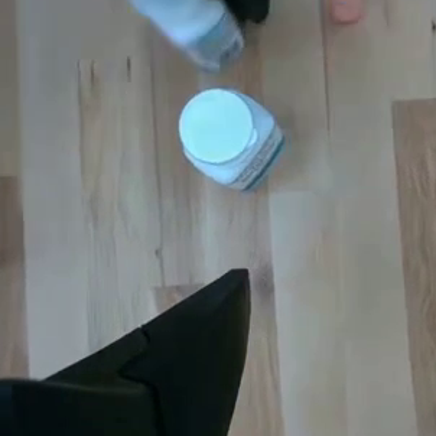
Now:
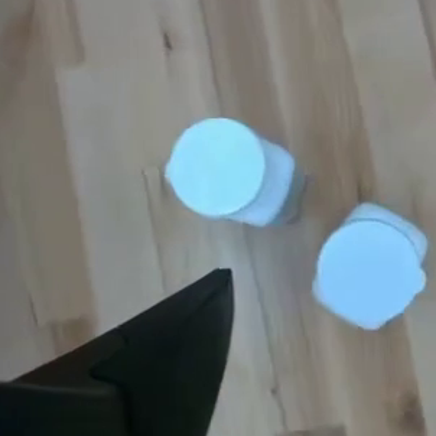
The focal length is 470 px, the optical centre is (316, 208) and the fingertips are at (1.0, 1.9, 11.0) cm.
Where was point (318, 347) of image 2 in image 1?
[198, 220]
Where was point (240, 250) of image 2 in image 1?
[148, 139]
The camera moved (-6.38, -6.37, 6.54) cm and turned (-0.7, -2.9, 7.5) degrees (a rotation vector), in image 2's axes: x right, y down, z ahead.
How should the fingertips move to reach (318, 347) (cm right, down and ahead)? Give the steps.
In image 1: (198, 220)
Lens distortion: small
With the camera's turn undone = (198, 220) rotated by (0.7, 2.9, -7.5) degrees = (225, 228)
Disparity in y = 228 - 347 = -119 px
Pixels from centre = 228 - 208 = 20 px
Depth = (focal length · move down - pixels from centre · move ahead) / disparity = (470 · (-6.37) - 20 · 6.54) / (-119) = (-2993.9 - 130.8) / (-119) = -3124.7 / (-119) = 26.3 cm
Right of the camera = (x - centre x) · depth / focal length = (318 - 316) · 26.3 / 470 = 0.1 cm
Down from the camera = (y - centre y) · depth / focal length = (347 - 208) · 26.3 / 470 = 7.8 cm
Offset = (right, down, depth) - fingertips = (0.1, 7.8, 26.3) - (1.0, 1.9, 11.0) = (-0.9, 5.9, 15.3) cm
Between the fingers? no
